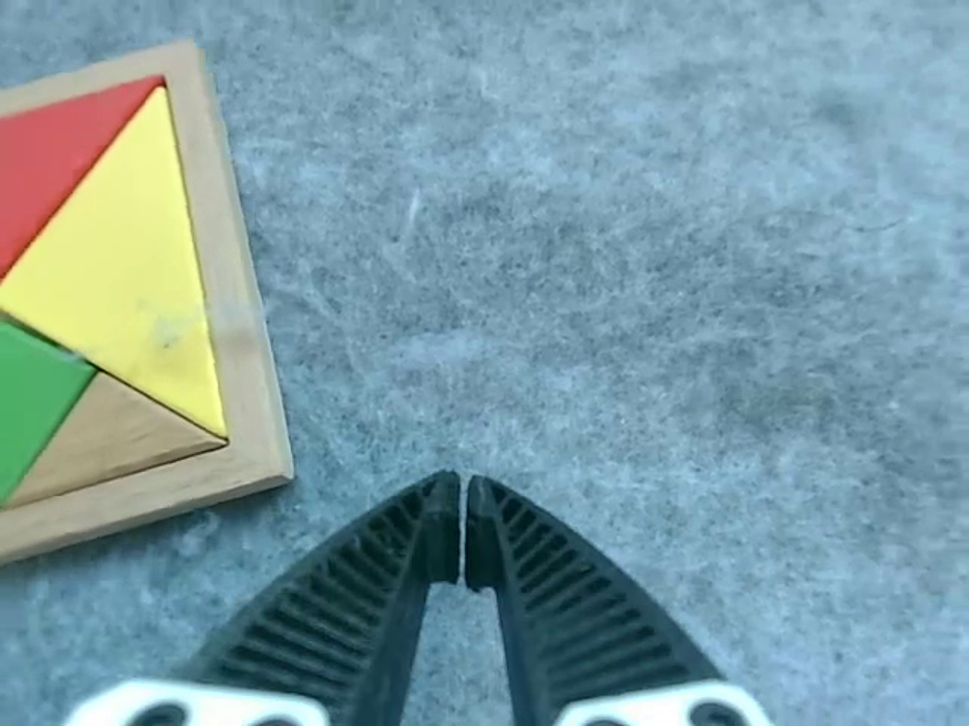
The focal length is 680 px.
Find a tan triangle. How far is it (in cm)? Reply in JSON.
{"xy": [115, 434], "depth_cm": 14.6}
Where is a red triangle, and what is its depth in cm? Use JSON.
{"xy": [52, 144], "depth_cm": 16.8}
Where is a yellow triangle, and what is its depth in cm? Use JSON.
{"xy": [106, 283], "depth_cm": 15.7}
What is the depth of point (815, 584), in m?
0.138
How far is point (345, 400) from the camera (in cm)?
15.4
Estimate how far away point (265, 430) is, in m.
0.147
